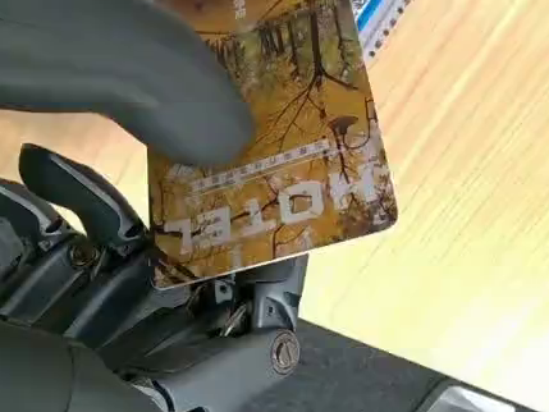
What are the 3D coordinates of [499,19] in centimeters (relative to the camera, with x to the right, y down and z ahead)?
(8.3, -6.9, 21.2)

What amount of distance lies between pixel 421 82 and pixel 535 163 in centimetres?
7.4

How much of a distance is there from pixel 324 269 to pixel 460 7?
11.6cm

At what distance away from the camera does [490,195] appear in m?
0.251

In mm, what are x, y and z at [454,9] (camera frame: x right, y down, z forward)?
(64, -70, 205)

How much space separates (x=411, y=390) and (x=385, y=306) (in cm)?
131.0

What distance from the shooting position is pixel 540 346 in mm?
312

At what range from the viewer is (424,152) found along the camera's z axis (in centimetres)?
22.9

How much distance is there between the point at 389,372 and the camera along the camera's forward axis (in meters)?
1.407

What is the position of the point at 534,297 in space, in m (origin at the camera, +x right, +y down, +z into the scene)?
(0.134, 0.048, 0.292)

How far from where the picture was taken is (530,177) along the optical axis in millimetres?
252

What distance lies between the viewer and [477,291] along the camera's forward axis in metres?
0.278

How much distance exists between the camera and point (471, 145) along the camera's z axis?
0.771ft

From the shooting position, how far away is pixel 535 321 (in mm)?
301

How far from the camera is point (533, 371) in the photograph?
1.058ft
